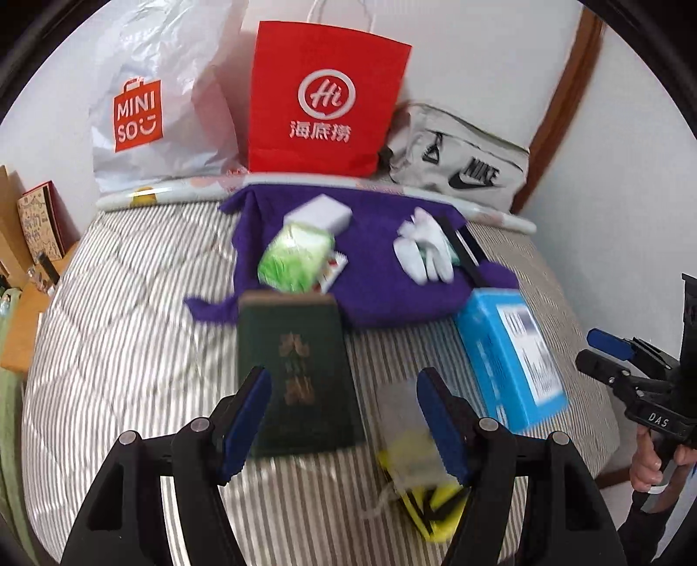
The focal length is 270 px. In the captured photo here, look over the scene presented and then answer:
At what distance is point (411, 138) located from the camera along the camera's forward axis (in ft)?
1.335

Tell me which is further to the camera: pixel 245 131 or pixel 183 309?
pixel 245 131

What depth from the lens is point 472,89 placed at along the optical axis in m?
0.402

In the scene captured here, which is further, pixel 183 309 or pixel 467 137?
pixel 467 137

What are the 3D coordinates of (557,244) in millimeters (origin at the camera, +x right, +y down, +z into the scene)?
(587, -159, 553)

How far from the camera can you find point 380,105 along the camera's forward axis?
0.337 m

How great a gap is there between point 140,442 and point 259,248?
25.2 cm

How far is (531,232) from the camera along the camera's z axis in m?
0.516

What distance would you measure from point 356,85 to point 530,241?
520 mm

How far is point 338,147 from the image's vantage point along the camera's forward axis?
1.279ft

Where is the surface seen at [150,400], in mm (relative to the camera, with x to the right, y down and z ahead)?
(-172, 87, 181)

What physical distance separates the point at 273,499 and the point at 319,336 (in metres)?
0.138

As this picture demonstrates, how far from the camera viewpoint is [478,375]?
26.2 cm

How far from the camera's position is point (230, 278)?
276 millimetres

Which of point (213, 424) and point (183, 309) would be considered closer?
point (213, 424)

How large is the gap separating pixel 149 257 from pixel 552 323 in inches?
24.57

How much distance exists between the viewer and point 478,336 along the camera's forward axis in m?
0.263
